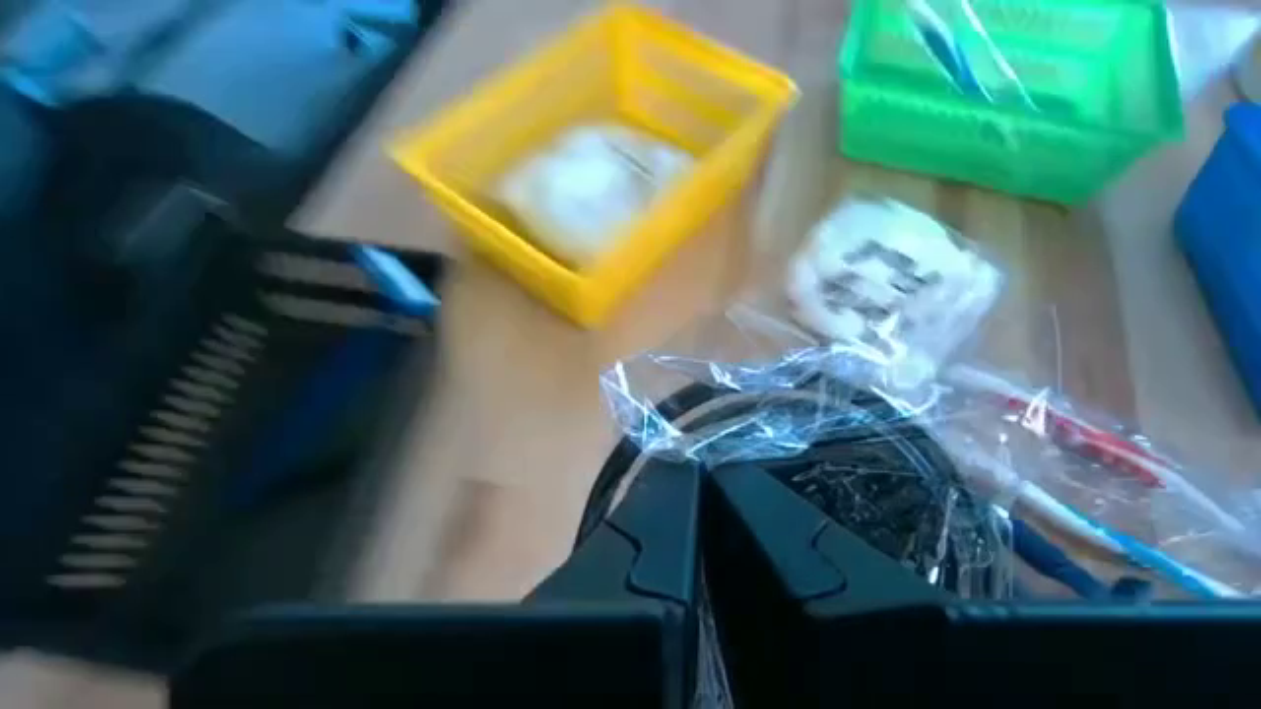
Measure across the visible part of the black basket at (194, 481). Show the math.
Actual size ≈ 16.1 cm
Edges: (160, 670), (250, 234)
Size in the image = sqrt((250 - 160)^2 + (670 - 234)^2) = 445 px
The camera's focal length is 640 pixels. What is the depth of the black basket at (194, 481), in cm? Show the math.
Distance from the camera = focal length * actual size / size in the image = 640 * 16.1 / 445 = 23.2 cm
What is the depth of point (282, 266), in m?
0.265
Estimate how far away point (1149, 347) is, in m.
0.285
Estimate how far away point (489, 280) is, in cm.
30.5
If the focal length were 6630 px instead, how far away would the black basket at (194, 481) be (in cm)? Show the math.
Distance from the camera = focal length * actual size / size in the image = 6630 * 16.1 / 445 = 239.9 cm
